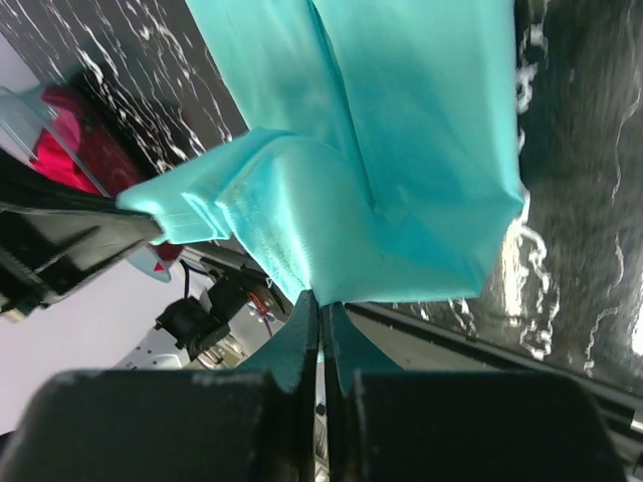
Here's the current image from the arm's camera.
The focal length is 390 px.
Question: Looking at this photo, is point column 69, row 31 or point column 361, row 73 farther from where the picture was taken?
Answer: point column 69, row 31

Question: Looking at this photo, is point column 310, row 222 or point column 553, row 276 farther from where the picture was taken?
Answer: point column 553, row 276

Question: Looking at this photo, is point column 555, row 90 or point column 554, row 270 farther from where the picture was taken?
Answer: point column 554, row 270

Question: From this vantage point, how far off is point column 184, row 85? In mm, please.
Answer: 373

Question: If I drew a straight line from point column 184, row 85 to point column 69, row 31, how long would it be? In mm, please.
Answer: 191

